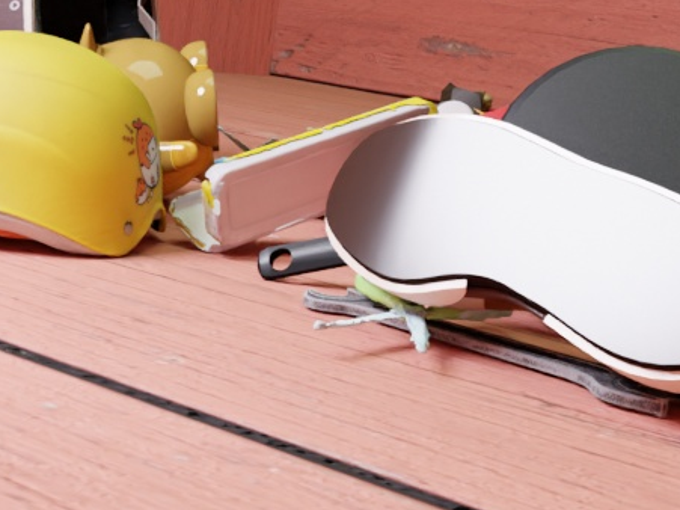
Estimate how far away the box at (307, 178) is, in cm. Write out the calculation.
Edge pixels: (168, 208), (433, 111)
Actual size ≈ 21.1 cm
Size in pixels = √((433 - 168)² + (208 - 111)²) = 282 px
Focal length ≈ 1380 px
Depth = focal length · actual size / size in pixels = 1380 · 21.1 / 282 = 103.3 cm
